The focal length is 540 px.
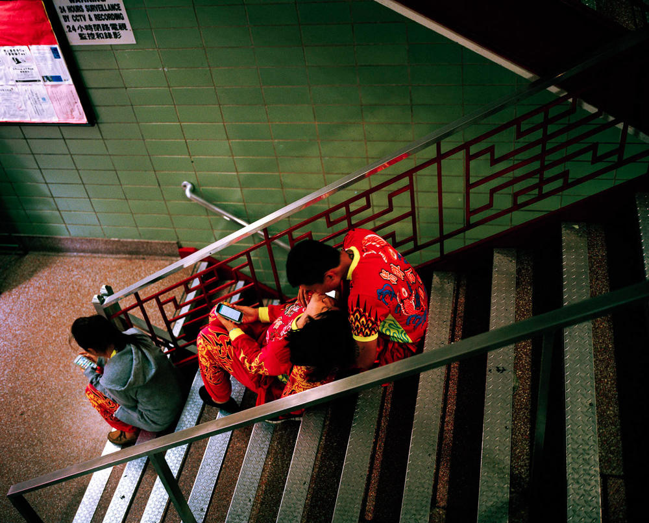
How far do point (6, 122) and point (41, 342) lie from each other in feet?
6.46

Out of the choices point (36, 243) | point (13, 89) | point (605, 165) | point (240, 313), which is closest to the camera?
point (240, 313)

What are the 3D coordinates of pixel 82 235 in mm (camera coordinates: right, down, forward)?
(-2449, -262, 5441)

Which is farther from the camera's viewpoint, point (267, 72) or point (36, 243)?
point (36, 243)

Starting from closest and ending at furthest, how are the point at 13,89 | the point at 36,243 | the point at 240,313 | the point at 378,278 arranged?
the point at 378,278, the point at 240,313, the point at 13,89, the point at 36,243

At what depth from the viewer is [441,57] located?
3650 millimetres

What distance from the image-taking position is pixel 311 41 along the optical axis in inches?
149

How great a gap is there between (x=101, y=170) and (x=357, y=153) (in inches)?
92.7

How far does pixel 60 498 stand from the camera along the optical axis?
3.73m

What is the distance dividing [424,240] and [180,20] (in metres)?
2.53

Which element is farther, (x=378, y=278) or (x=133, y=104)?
(x=133, y=104)

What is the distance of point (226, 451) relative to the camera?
3322 mm

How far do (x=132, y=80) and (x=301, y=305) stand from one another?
253cm

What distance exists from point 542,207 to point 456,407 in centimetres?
205

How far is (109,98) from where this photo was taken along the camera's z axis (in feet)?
14.5

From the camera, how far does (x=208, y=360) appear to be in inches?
129

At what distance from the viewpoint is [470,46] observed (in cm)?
343

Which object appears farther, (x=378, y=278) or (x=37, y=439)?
(x=37, y=439)

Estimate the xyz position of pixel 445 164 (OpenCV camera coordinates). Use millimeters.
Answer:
(929, -742, 4133)

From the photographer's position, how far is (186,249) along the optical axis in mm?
5180

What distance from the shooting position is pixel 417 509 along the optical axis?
7.88ft

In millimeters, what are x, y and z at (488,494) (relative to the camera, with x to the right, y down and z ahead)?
(691, 985, 2271)

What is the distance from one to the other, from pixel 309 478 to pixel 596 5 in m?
2.99
